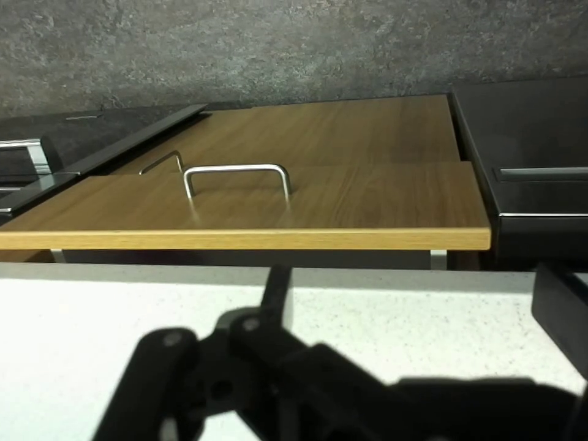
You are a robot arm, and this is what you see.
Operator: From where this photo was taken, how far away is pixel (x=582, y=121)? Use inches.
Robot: 21.3 inches
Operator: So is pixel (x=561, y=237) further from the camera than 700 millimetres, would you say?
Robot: nope
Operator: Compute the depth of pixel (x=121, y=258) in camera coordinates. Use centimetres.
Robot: 44.1 centimetres
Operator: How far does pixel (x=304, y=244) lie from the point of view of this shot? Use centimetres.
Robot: 36.6 centimetres
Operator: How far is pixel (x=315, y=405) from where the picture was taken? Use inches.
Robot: 3.3 inches
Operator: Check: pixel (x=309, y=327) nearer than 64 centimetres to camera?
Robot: yep
